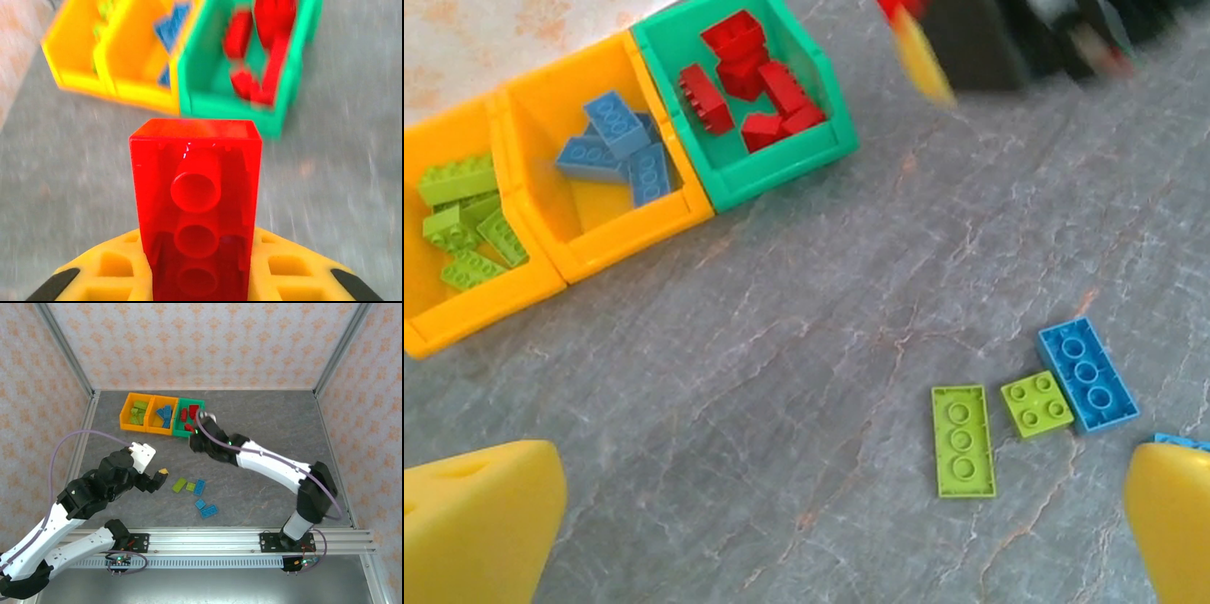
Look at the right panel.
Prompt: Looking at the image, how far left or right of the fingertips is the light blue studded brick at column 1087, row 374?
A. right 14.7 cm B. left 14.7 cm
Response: A

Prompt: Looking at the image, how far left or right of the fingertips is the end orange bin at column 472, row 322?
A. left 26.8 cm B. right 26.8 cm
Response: A

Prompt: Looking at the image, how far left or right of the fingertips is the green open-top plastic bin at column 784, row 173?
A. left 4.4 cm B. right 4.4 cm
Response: A

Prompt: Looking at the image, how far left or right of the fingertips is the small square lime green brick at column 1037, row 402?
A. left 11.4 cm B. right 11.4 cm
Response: B

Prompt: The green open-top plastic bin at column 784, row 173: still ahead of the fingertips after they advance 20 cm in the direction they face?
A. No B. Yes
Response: B

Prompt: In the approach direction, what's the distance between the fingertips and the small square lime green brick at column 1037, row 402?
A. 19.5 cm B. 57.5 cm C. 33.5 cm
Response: A

